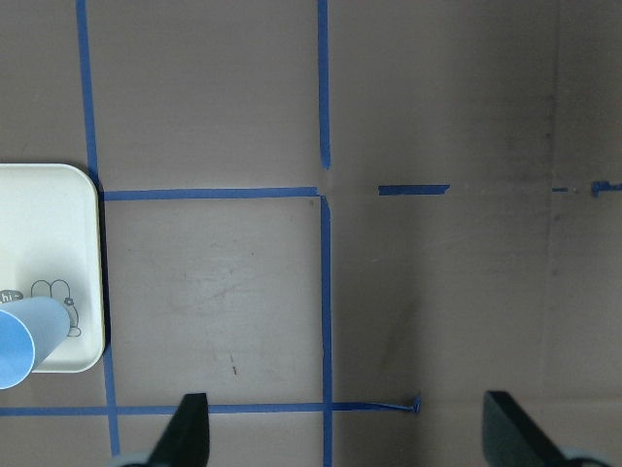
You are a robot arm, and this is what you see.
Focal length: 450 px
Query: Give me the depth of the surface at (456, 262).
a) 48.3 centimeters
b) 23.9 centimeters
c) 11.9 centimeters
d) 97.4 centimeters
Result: a)
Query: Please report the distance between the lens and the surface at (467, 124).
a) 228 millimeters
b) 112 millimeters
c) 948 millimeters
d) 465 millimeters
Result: d)
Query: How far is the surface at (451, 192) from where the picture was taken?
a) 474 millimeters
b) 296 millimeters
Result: a)
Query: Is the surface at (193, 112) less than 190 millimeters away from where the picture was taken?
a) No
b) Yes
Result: a)
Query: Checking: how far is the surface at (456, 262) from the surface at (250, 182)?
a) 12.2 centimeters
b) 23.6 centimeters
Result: b)
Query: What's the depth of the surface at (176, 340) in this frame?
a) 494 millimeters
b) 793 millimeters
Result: a)
